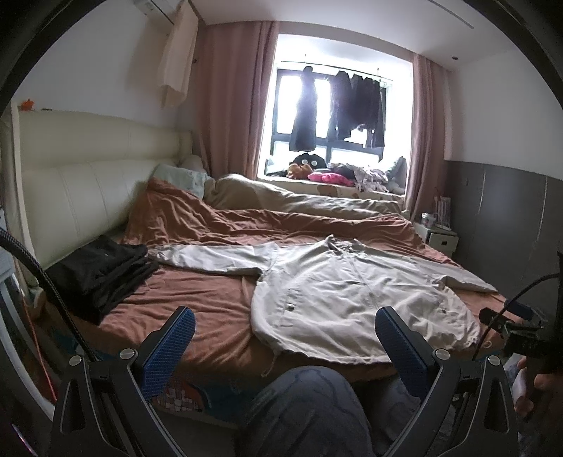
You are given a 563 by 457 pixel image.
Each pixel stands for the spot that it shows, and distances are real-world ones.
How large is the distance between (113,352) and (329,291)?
577mm

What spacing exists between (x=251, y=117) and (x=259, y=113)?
0.08 m

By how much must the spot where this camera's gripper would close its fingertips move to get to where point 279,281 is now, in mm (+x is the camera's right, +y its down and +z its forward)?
(-6, 75, 491)

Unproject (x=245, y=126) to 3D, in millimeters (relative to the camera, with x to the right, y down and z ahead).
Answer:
(-330, -1052, 1721)

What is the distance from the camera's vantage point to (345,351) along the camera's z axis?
13.52 inches

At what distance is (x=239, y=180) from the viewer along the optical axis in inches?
55.49

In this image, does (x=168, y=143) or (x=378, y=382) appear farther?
(x=168, y=143)

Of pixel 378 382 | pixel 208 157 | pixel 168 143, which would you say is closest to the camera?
pixel 378 382

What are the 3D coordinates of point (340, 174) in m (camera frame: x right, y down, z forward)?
(0.599, -0.706, 2.094)

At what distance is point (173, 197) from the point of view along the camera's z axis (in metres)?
1.06

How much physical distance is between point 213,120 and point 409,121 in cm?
206.1

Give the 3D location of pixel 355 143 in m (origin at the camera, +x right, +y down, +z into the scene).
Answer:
(0.941, -1.282, 2.454)

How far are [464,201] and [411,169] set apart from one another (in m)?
0.64

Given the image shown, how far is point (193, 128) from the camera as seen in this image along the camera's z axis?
1.66 m

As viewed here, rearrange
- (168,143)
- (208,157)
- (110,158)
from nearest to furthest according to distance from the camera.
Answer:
(110,158) < (168,143) < (208,157)

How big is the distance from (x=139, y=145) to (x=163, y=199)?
47.5 cm

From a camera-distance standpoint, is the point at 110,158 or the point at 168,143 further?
the point at 168,143

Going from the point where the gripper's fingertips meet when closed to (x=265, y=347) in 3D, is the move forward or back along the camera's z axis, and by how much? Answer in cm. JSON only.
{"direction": "forward", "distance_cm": 24.7}

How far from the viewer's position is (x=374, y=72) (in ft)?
6.07

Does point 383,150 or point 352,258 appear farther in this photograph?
point 383,150

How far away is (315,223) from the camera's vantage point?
3.813 ft

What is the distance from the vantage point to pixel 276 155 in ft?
8.24

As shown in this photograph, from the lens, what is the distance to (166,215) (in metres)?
0.95

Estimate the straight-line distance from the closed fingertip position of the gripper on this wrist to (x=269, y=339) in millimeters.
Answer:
273

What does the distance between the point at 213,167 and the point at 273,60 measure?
1.19 m

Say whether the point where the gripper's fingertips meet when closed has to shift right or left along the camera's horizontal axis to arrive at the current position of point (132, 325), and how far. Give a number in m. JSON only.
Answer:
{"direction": "left", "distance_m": 0.323}

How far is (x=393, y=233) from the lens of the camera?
111.2 centimetres
